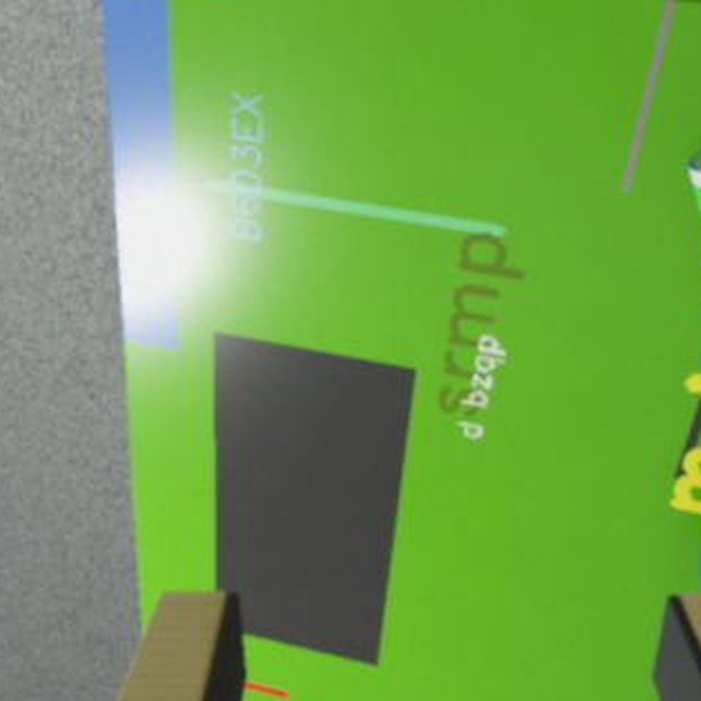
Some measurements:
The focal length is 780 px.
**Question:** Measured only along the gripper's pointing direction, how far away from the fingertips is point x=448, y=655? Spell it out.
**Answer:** one hundred fifty-three millimetres

